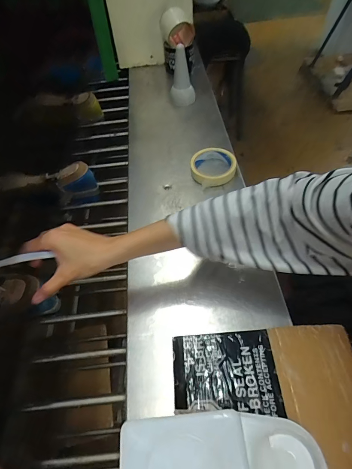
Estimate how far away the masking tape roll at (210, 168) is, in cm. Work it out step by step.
Opposite edges: (190, 168), (237, 168)
True span ≈ 9.8 cm
Span in the image = 237 - 190 = 47 px
Focal length ≈ 290 px
Depth = focal length * true span / span in the image = 290 * 9.8 / 47 = 60.5 cm
